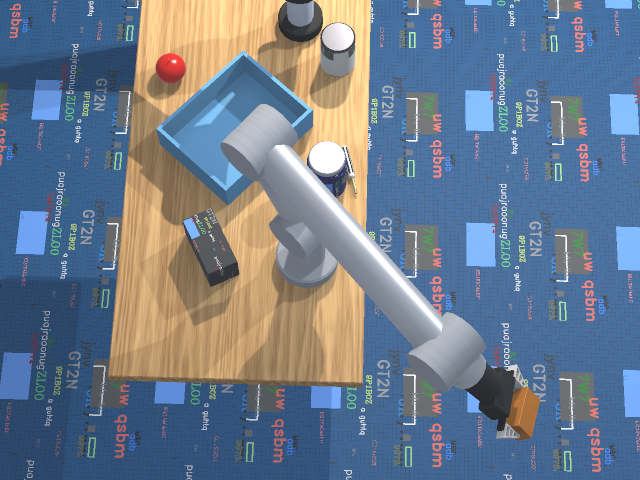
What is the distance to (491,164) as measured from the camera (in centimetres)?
400.8

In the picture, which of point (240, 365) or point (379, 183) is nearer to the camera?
point (240, 365)

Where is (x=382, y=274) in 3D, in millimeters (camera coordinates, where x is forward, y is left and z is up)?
(2602, -110, -61)

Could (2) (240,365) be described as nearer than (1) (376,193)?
Yes

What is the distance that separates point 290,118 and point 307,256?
0.37 metres

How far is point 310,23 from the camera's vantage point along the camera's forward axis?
3179 millimetres

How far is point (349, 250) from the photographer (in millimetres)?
2611

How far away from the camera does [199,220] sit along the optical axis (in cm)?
296.4

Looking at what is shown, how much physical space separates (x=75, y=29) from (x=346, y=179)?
1432 millimetres

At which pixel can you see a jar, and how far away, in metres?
(329, 165), 2.950 metres

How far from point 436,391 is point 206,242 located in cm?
104.6

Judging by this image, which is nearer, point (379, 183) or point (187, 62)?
point (187, 62)

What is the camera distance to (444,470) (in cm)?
369.0

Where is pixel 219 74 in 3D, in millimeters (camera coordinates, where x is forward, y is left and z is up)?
(3087, 210, 346)

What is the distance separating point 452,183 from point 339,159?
3.545 feet

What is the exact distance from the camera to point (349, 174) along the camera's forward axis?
3.07 m

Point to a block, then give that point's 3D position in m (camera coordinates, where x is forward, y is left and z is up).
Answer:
(523, 412), at (2.724, -0.375, -0.318)

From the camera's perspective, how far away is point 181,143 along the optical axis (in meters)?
3.11

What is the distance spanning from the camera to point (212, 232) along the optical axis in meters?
2.95
